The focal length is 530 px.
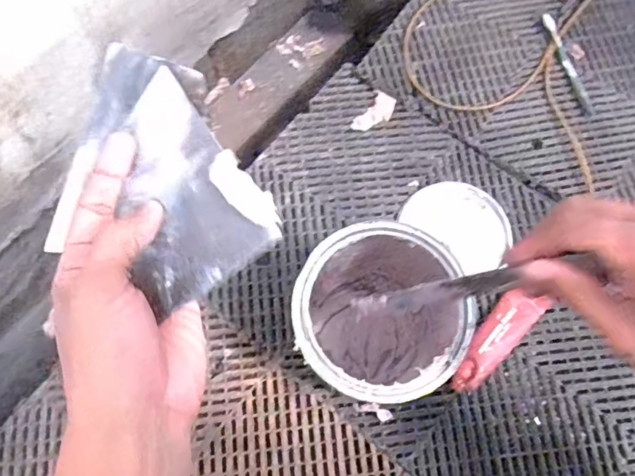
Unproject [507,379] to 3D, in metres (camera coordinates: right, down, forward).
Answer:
(0.238, 0.177, 0.660)

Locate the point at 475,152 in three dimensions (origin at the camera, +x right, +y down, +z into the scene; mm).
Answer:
(225, -122, 751)

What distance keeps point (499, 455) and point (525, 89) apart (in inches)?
19.89

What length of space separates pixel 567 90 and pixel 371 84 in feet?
0.938

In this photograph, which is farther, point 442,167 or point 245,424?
point 442,167

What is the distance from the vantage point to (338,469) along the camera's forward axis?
629 mm

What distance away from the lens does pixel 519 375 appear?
662mm

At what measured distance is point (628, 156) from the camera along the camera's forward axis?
0.743 meters

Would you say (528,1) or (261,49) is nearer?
(528,1)

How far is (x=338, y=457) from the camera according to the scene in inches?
24.94

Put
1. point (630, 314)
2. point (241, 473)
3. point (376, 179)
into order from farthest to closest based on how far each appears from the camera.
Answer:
point (376, 179)
point (241, 473)
point (630, 314)

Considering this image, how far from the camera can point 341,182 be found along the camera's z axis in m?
0.743

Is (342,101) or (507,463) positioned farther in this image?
(342,101)

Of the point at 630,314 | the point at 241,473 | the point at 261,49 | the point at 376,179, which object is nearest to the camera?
the point at 630,314

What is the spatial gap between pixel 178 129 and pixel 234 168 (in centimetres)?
5.4

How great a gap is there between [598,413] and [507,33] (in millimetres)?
550

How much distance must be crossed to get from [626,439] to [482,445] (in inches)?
6.89

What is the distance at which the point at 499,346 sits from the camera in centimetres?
65.0

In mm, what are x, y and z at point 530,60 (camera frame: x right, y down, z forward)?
(316, -263, 780)

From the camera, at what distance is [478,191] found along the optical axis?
73.0cm

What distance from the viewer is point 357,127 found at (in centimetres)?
76.1

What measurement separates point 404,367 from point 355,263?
151 millimetres

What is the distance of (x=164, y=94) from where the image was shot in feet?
1.078
